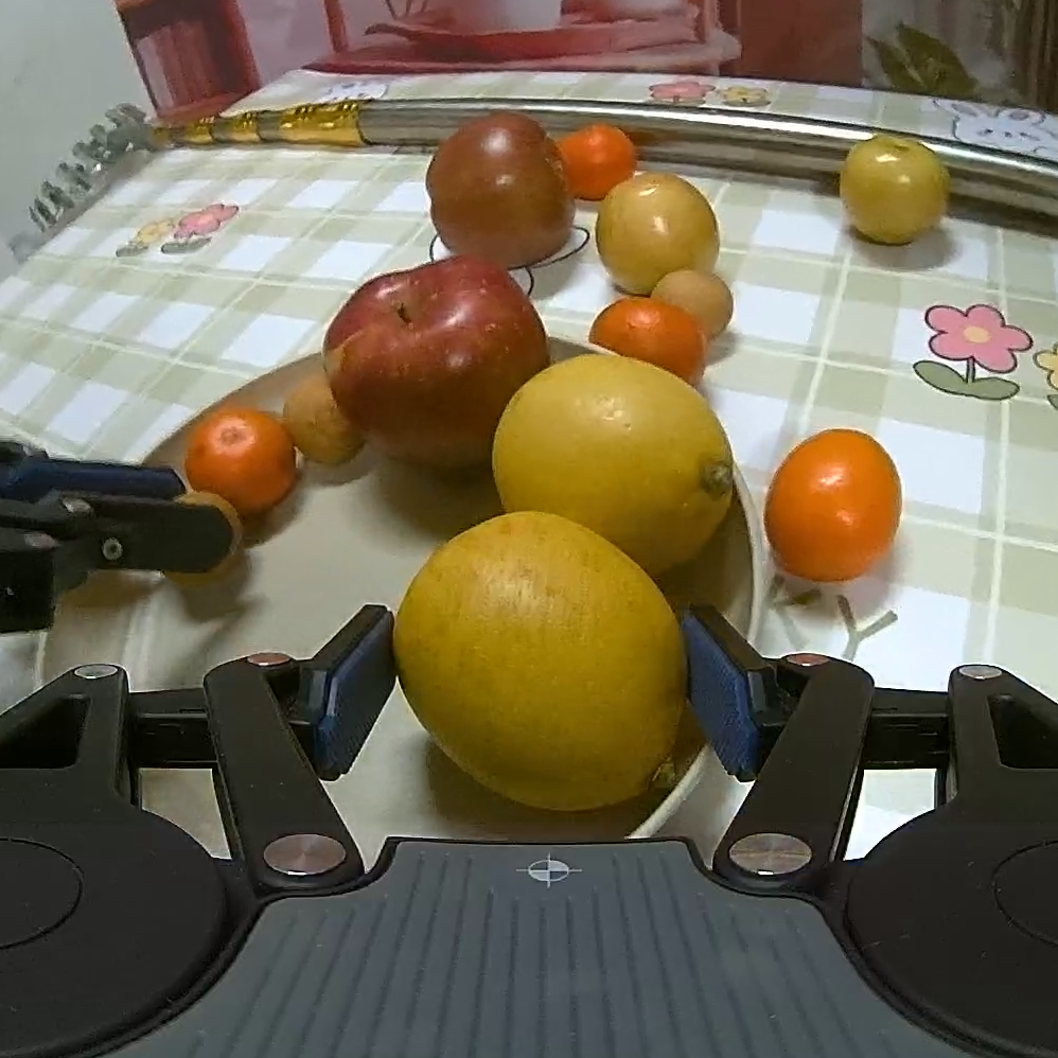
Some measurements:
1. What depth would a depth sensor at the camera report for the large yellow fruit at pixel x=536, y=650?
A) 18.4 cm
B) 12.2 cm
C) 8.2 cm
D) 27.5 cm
B)
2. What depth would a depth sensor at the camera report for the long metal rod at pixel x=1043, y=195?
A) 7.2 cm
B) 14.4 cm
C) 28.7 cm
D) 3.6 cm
C)
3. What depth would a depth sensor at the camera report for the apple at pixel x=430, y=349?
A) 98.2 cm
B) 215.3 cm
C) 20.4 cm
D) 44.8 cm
C)
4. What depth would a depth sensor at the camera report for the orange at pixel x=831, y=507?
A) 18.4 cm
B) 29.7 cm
A)
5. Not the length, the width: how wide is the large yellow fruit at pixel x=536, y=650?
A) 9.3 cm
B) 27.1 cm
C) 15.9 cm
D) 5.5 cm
D)
